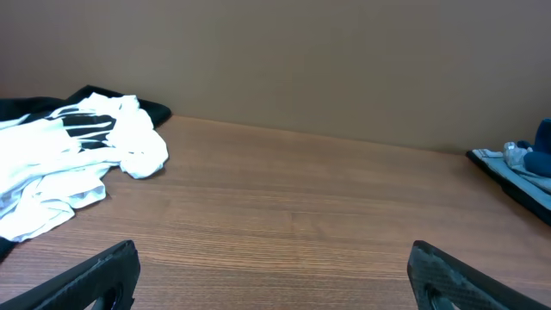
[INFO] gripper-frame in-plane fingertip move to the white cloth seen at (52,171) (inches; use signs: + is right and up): [-10.7, -3.7]
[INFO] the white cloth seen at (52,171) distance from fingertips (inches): 14.4
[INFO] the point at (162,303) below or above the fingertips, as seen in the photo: below
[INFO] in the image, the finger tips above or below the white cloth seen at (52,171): below
